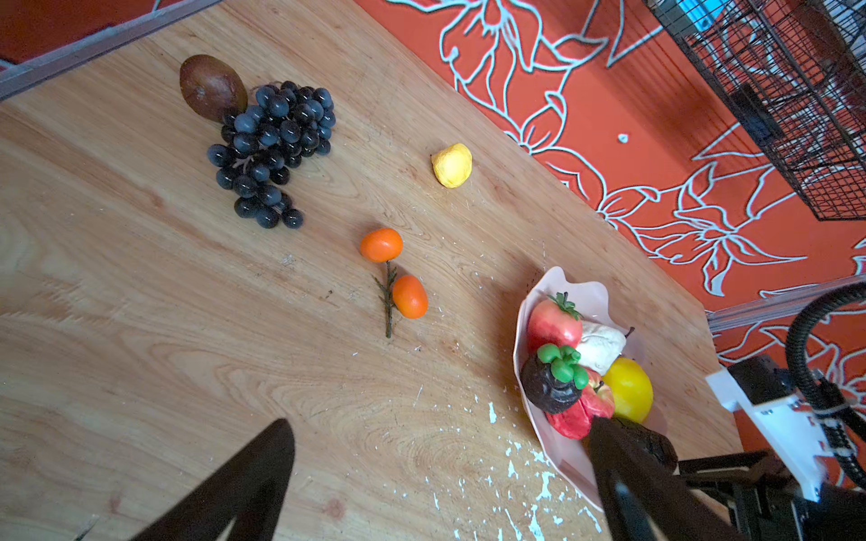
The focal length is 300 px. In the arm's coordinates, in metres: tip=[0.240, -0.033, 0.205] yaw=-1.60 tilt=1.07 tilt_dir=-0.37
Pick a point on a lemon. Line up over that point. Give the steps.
Lemon: pixel (627, 378)
Going straight down, the gripper lands at: (308, 441)
Offset right in the picture ≈ 0.345 m
Offset up in the picture ≈ 0.060 m
Picture right, in the arm's axes = (cos(yaw), sin(yaw)) = (cos(-1.60), sin(-1.60)) = (-0.029, -1.000)
Picture up, in the arm's axes = (-sin(yaw), cos(yaw)) = (1.000, -0.029)
Move = offset right · picture right + offset up · picture up = 0.345 · (-0.029, -1.000) + 0.060 · (1.000, -0.029) = (0.050, -0.347) m
New position = tip + move = (0.240, -0.033) + (0.050, -0.347) = (0.290, -0.380) m
Length of the move = √(0.050² + (-0.347)²) = 0.351 m
Lined up before moving (within 0.02 m)? 0.351 ≥ 0.02, so no
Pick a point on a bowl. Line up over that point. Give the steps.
Bowl: pixel (566, 453)
Going straight down, the gripper lands at: (308, 441)
Offset right in the picture ≈ 0.272 m
Offset up in the picture ≈ -0.014 m
Picture right, in the arm's axes = (cos(yaw), sin(yaw)) = (cos(-1.60), sin(-1.60)) = (-0.029, -1.000)
Picture up, in the arm's axes = (-sin(yaw), cos(yaw)) = (1.000, -0.029)
Move = offset right · picture right + offset up · picture up = 0.272 · (-0.029, -1.000) + (-0.014) · (1.000, -0.029) = (-0.022, -0.272) m
New position = tip + move = (0.240, -0.033) + (-0.022, -0.272) = (0.218, -0.305) m
Length of the move = √((-0.022)² + (-0.272)²) = 0.273 m
Lined up before moving (within 0.02 m)? 0.273 ≥ 0.02, so no
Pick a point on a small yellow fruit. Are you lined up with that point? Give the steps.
Small yellow fruit: pixel (452, 162)
Going straight down, the gripper lands at: (308, 441)
Offset right in the picture ≈ 0.116 m
Offset up in the picture ≈ 0.305 m
Picture right, in the arm's axes = (cos(yaw), sin(yaw)) = (cos(-1.60), sin(-1.60)) = (-0.029, -1.000)
Picture up, in the arm's axes = (-sin(yaw), cos(yaw)) = (1.000, -0.029)
Move = offset right · picture right + offset up · picture up = 0.116 · (-0.029, -1.000) + 0.305 · (1.000, -0.029) = (0.302, -0.125) m
New position = tip + move = (0.240, -0.033) + (0.302, -0.125) = (0.542, -0.158) m
Length of the move = √(0.302² + (-0.125)²) = 0.327 m
Lined up (within 0.02 m)? 0.327 ≥ 0.02, so no
